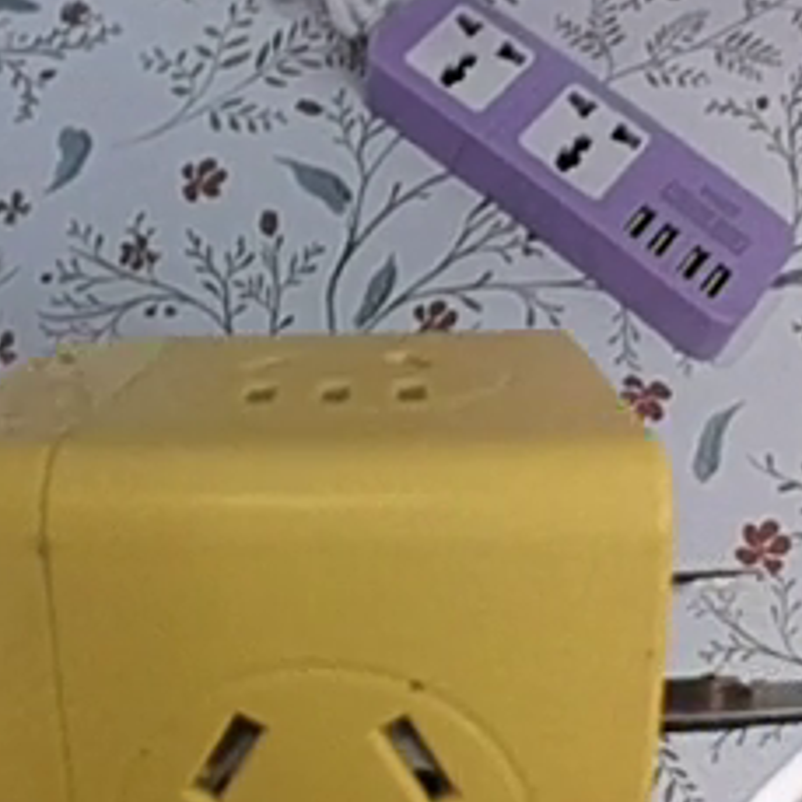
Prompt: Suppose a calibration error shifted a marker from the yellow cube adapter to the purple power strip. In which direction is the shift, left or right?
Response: right

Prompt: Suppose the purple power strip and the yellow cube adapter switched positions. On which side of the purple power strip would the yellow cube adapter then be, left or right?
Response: right

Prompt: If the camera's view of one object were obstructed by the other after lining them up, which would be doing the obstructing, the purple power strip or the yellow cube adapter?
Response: the yellow cube adapter

